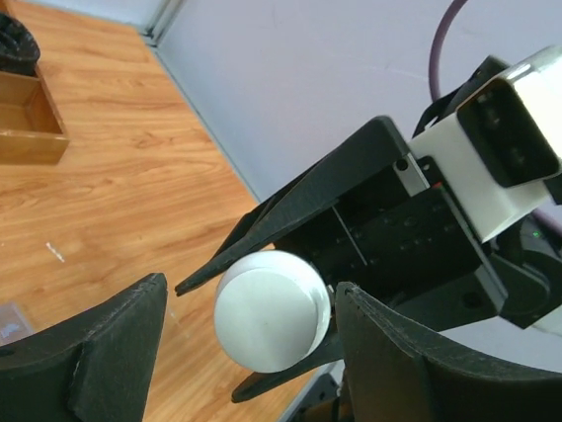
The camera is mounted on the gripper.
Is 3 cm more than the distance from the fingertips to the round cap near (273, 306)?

yes

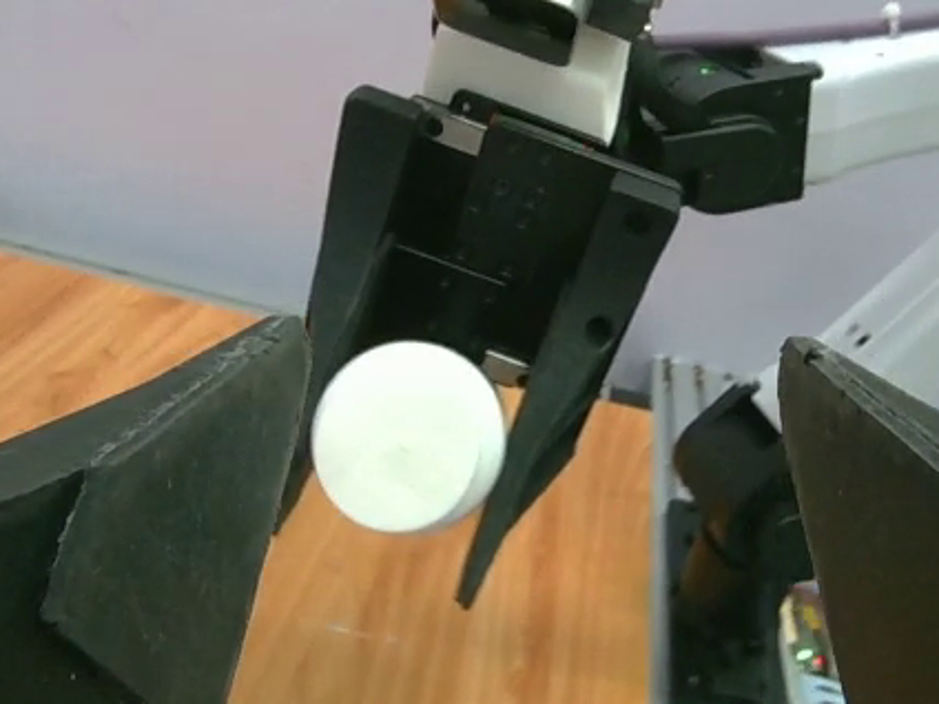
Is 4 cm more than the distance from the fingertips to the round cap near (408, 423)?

no

